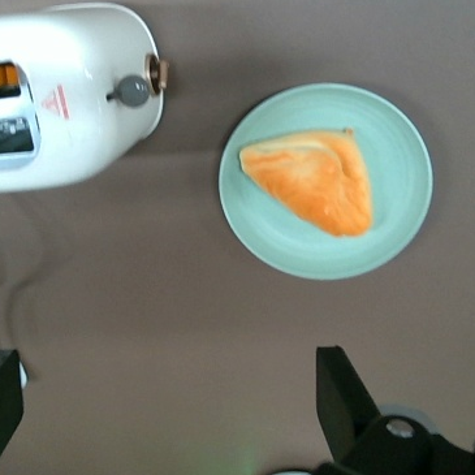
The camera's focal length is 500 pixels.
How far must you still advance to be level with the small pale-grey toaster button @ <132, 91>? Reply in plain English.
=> The small pale-grey toaster button @ <132, 91> is 21.8 cm ahead.
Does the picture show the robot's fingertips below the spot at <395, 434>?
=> No.
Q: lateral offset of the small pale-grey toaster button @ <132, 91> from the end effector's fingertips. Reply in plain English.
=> About 4.4 cm left.
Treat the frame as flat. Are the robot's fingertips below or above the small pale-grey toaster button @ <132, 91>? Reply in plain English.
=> The robot's fingertips appear below the small pale-grey toaster button @ <132, 91> in the frame.
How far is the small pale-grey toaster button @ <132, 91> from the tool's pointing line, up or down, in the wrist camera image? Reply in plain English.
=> Target offset 8.4 cm up.
